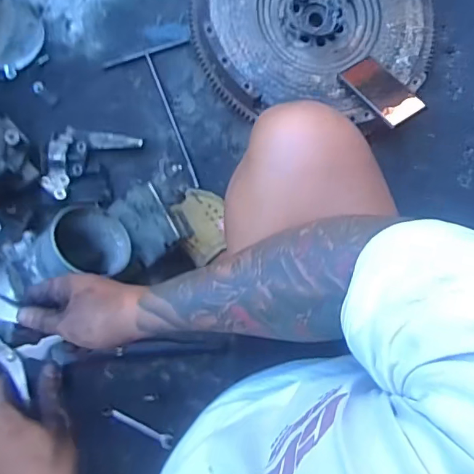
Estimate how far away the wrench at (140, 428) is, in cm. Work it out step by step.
Edge pixels: (102, 409), (172, 444)
True span across the line of sight ≈ 13.0 cm
Span in pixels = √((172 − 102)² + (444 − 409)²) = 78 px
Focal length ≈ 490 px
Depth = focal length × true span / span in pixels = 490 × 13.0 / 78 = 81.7 cm
